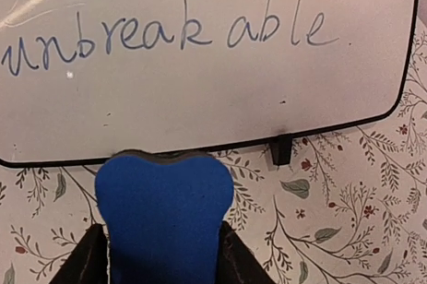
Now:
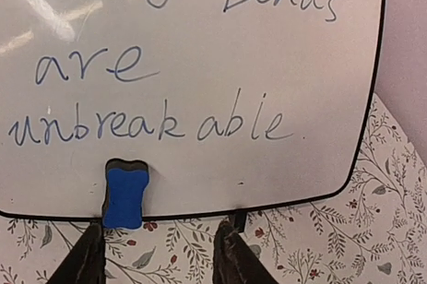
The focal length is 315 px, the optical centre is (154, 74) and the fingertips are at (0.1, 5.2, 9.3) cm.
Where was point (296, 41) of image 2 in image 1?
out of view
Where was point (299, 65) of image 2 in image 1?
out of view
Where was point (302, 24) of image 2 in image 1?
out of view
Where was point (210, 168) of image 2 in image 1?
[246, 83]
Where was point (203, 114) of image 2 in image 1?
[232, 14]
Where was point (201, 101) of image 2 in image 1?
out of view
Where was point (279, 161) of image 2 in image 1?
[325, 73]
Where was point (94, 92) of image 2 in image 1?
out of view
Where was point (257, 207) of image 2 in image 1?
[303, 133]
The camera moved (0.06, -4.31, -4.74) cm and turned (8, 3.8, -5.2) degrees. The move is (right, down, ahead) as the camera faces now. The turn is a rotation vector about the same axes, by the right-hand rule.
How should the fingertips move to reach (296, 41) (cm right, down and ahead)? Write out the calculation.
In image 1: out of view, so can't triangulate
Estimated depth: about 26.9 cm
Right of the camera: about 13.1 cm
Down from the camera: about -3.1 cm
From the fingertips = (right, down, depth) - fingertips = (13.1, -3.1, 26.9) - (0.1, 5.2, 9.3) = (13.0, -8.3, 17.6) cm
Between the fingers? no
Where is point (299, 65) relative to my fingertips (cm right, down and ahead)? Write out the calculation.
In image 1: out of view, so can't triangulate
Estimated depth: about 27.6 cm
Right of the camera: about 13.6 cm
Down from the camera: about -0.8 cm
From the fingertips = (right, down, depth) - fingertips = (13.6, -0.8, 27.6) - (0.1, 5.2, 9.3) = (13.5, -6.0, 18.3) cm
Between the fingers? no
